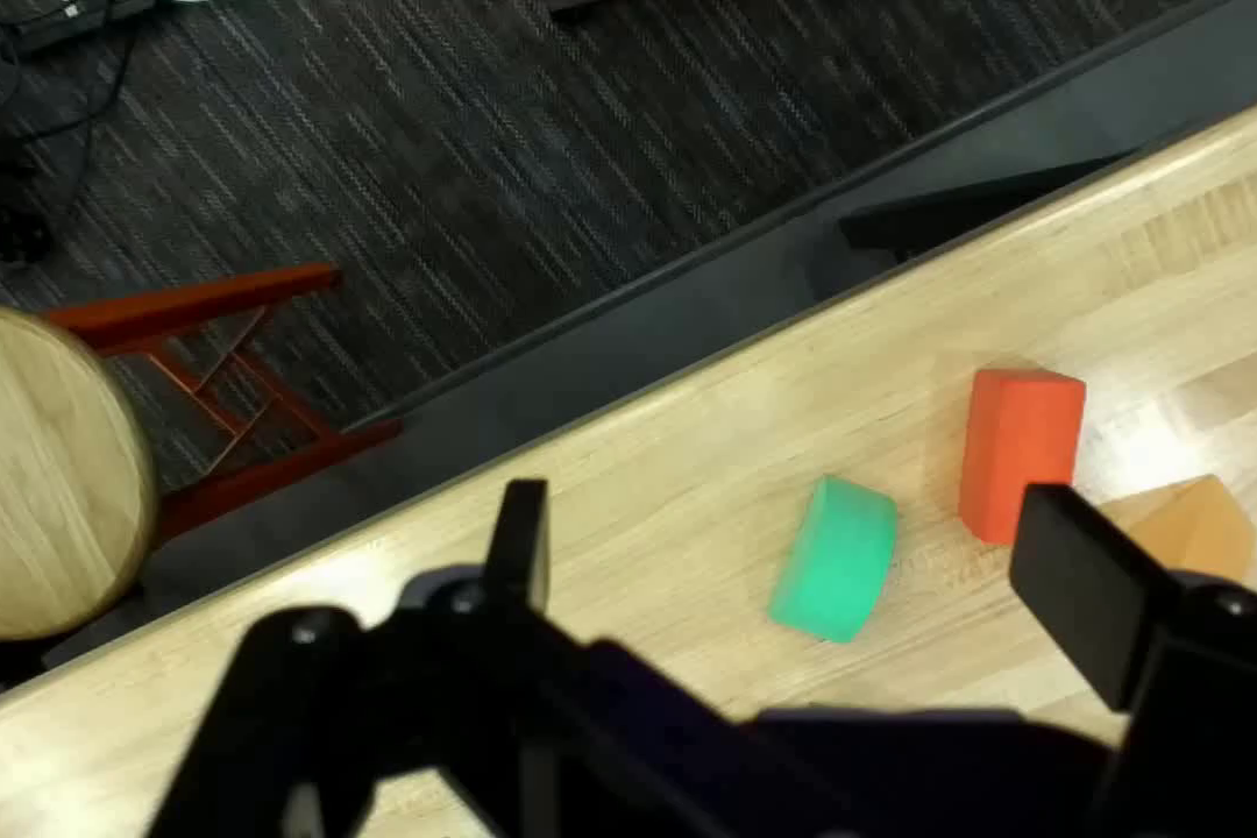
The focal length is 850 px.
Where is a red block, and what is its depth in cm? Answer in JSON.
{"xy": [1021, 448], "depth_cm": 37.9}
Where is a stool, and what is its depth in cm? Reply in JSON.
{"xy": [11, 467], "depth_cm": 80.5}
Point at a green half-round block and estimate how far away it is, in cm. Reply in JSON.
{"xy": [837, 561], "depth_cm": 39.6}
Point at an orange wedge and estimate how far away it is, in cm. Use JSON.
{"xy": [1197, 530], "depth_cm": 39.9}
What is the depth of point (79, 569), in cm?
81.9
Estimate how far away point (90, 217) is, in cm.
144.9
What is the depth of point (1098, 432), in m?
0.416
